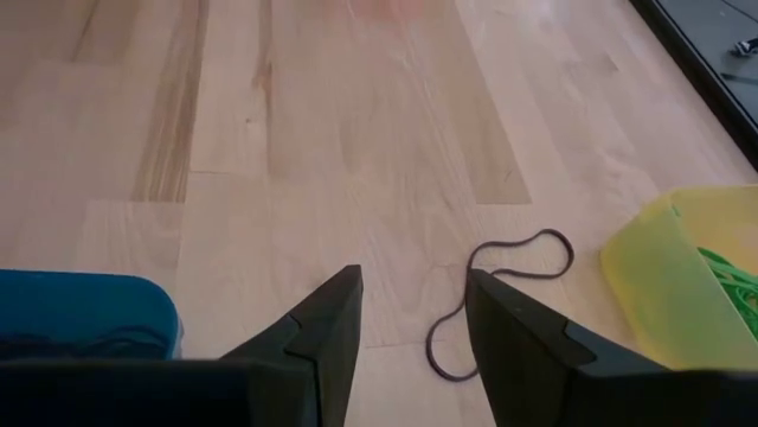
To point directly at the blue basket @ 66,307, which way does the arm need to shift in the wrist camera view, upward or downward?
Answer:
In image space, the end effector points at the blue basket @ 66,307 after moving down.
What's the lateral misalignment of the shallow yellow plastic basket @ 693,333 relative to the jaws?
Answer:
The off-center distance of the shallow yellow plastic basket @ 693,333 from the gripper centerline is 6.5 in right.
L/R offset to the blue basket @ 66,307 from the tips?
Answer:
The lateral shift required before the jaws line up with the blue basket @ 66,307 is 5.0 in left.
What's the distance from my viewpoint to the blue basket @ 66,307?
Answer:
As far as I can tell, the blue basket @ 66,307 is 5.5 in from the camera.
